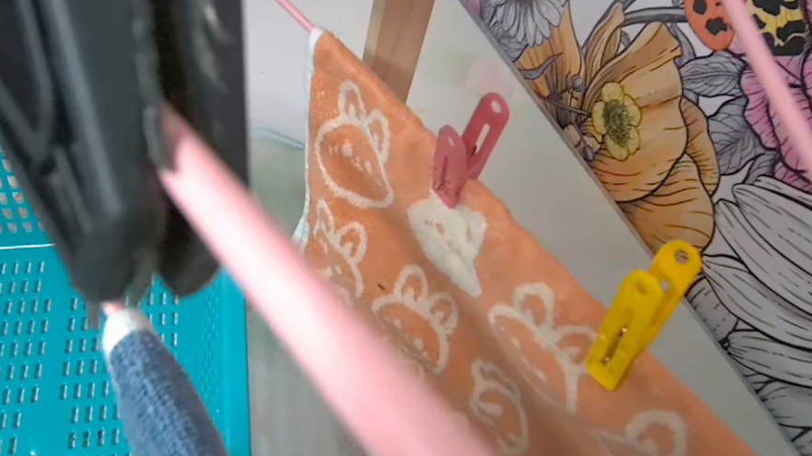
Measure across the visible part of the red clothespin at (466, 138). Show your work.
Physical size ≈ 4.7 cm
Opposite edges: (437, 195), (491, 92)
Apparent size = √((491 − 437)² + (195 − 92)²) = 116 px
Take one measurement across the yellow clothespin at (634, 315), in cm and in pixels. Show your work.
Physical size ≈ 5.6 cm
Opposite edges: (592, 377), (686, 242)
Apparent size = √((686 − 592)² + (377 − 242)²) = 165 px
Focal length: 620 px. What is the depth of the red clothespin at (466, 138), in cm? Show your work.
Depth = focal length × physical size ÷ apparent size = 620 × 4.7 ÷ 116 = 25.1 cm
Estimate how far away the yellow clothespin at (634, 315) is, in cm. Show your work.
Depth = focal length × physical size ÷ apparent size = 620 × 5.6 ÷ 165 = 21.0 cm
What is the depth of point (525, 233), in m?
0.238
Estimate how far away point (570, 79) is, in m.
0.584
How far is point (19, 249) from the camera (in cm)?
46.7
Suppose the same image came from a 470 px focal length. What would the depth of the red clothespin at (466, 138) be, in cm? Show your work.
Depth = focal length × physical size ÷ apparent size = 470 × 4.7 ÷ 116 = 19.0 cm
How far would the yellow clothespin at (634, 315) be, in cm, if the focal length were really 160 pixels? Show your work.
Depth = focal length × physical size ÷ apparent size = 160 × 5.6 ÷ 165 = 5.4 cm
